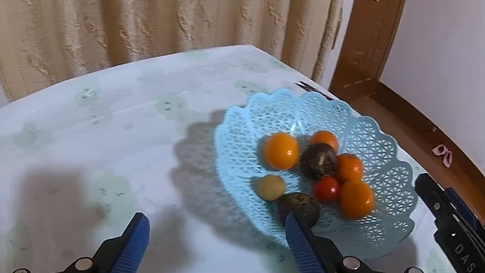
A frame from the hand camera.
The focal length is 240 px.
- Which direction, left or right, would you tug the red tomato at column 326, row 188 to get it farther from the middle of the image?
- right
- Sweeping sideways from the photo's centre, which direction gets you to the edge without ever passing the red tomato at column 326, row 188, left or right?
- left
